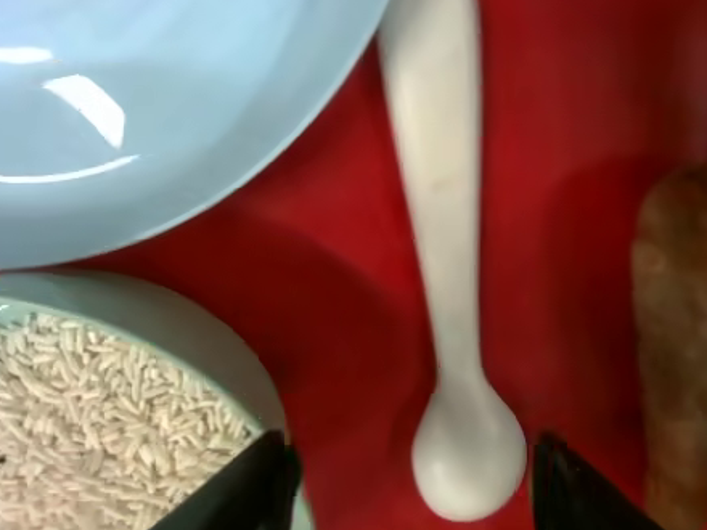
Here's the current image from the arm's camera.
Question: What is the distance between the camera and the carrot stick at [702, 322]? A rough figure will do.
Answer: 0.11 meters

Question: Range to the white spoon at [465, 450]? A rough figure will do.
Answer: 0.15 meters

Question: Out of the point at [285, 225] and the point at [494, 492], which is closer in?
Answer: the point at [285, 225]

Question: Which would the camera see as farther away: the pale blue plate at [110, 95] or the point at [301, 431]?
Answer: the point at [301, 431]

Question: How far is the white spoon at [465, 450] away from the pale blue plate at [110, 95]? A rough figure will do.
Answer: 0.13 meters

Question: What's the z-distance of the point at [267, 344] from the camera? A rough figure will do.
Answer: 0.14 meters

